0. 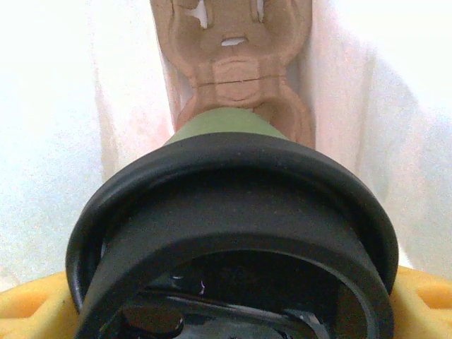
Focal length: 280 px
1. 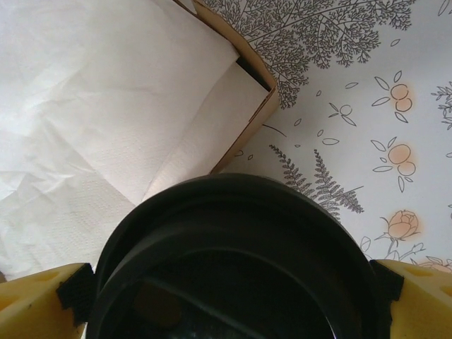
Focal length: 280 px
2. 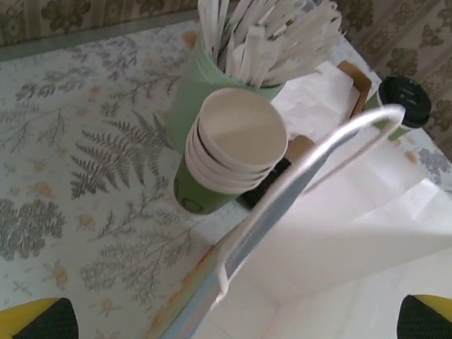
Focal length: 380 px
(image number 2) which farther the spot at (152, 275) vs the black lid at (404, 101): black lid at (404, 101)
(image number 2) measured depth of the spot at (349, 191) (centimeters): 28.0
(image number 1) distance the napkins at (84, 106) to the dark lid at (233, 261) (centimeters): 13.3
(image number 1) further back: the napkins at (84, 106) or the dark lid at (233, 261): napkins
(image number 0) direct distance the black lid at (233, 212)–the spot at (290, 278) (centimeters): 2.7
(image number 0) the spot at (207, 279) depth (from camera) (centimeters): 6.6
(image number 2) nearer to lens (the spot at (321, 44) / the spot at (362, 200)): spot at (362, 200)
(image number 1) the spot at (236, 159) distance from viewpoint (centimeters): 18.6
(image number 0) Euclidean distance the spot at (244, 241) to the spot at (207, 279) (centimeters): 2.3
